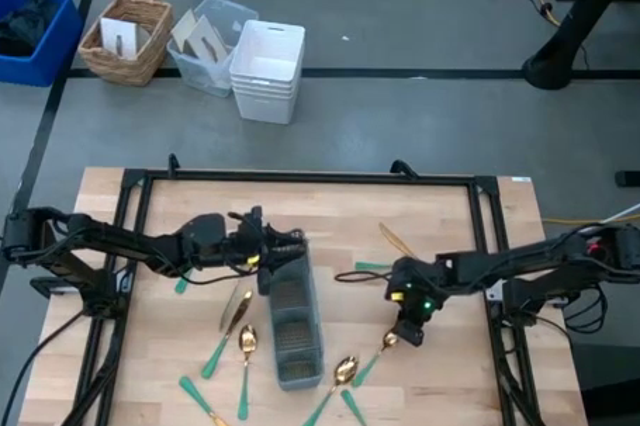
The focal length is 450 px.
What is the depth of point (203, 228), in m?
0.78
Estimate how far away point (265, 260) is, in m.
0.84
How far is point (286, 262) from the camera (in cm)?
88.2
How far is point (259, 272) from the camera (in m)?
0.82
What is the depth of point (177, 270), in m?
0.83
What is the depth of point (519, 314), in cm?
91.3
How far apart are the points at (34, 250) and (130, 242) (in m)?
0.14
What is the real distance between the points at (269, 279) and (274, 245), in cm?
11.4
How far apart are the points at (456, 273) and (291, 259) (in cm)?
31.1
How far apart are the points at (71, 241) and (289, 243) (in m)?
0.39
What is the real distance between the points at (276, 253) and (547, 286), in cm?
51.5
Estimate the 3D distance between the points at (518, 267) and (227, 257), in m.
0.52
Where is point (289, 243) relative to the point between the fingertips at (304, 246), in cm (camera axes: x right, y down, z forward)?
-3.1, -0.6, 0.9
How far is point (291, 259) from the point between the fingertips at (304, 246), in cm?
3.7
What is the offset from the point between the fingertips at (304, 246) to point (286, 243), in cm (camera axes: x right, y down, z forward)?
-3.7, -0.6, 0.9
